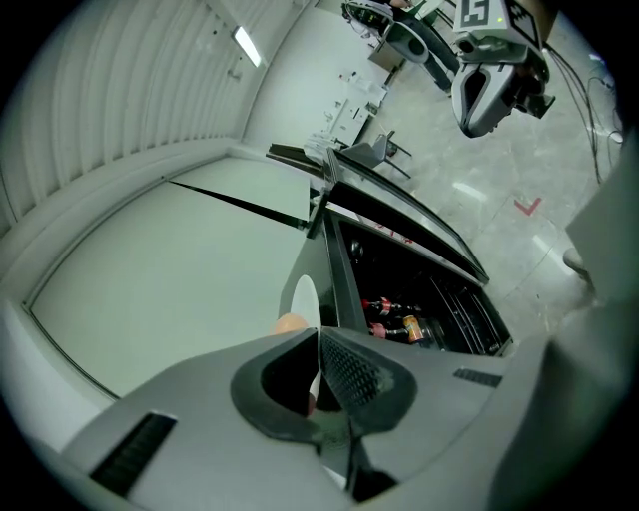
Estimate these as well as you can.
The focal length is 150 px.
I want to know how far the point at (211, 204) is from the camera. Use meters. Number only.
1.27
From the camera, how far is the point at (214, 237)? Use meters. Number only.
1.01
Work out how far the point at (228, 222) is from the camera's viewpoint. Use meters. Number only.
1.20
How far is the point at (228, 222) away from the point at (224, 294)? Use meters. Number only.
0.74
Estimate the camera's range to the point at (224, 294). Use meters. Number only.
0.75
